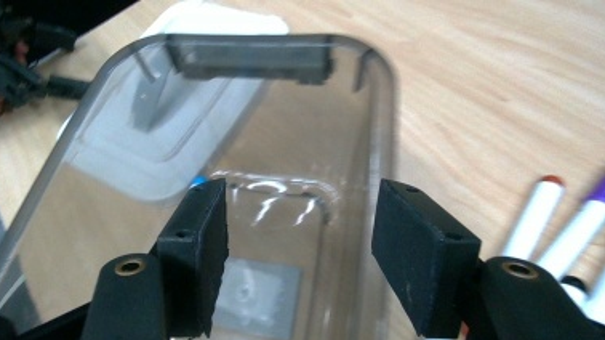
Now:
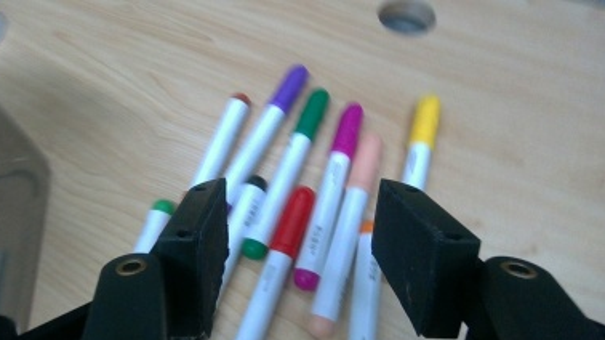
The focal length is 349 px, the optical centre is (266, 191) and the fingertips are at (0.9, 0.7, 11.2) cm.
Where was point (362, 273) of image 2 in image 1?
out of view
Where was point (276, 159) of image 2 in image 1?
[590, 260]
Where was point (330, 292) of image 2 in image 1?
out of view
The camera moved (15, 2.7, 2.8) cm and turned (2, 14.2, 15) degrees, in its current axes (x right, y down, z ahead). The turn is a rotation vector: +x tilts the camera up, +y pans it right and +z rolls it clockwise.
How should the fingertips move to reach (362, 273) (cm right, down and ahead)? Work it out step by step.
Match in image 1: out of view, so can't triangulate
Estimated depth: about 19.6 cm
Right of the camera = (x - centre x) * depth / focal length = (362 - 266) * 19.6 / 349 = 5.4 cm
Down from the camera = (y - centre y) * depth / focal length = (273 - 191) * 19.6 / 349 = 4.6 cm
Offset = (right, down, depth) - fingertips = (5.4, 4.6, 19.6) - (0.9, 0.7, 11.2) = (4.5, 3.9, 8.4) cm
Would closing now pinch that exact spot? no
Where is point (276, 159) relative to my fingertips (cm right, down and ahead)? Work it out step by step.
Match in image 1: (590, 260)
Lens distortion: small
Without the rotation = (590, 260) rotated by (-2, -14.2, -15) degrees = (465, 198)
Disparity in x = 465 - 276 = 189 px
Pixels from centre = 465 - 266 = 199 px
Depth = (focal length * move right - pixels from centre * move ahead) / disparity = (349 * 15 - 199 * 2.8) / 189 = (5235 - 557.2) / 189 = 4677.8 / 189 = 24.8 cm
Right of the camera = (x - centre x) * depth / focal length = (276 - 266) * 24.8 / 349 = 0.7 cm
Down from the camera = (y - centre y) * depth / focal length = (159 - 191) * 24.8 / 349 = -2.3 cm
Offset = (right, down, depth) - fingertips = (0.7, -2.3, 24.8) - (0.9, 0.7, 11.2) = (-0.2, -3.0, 13.6) cm
Would closing now pinch that exact spot? no
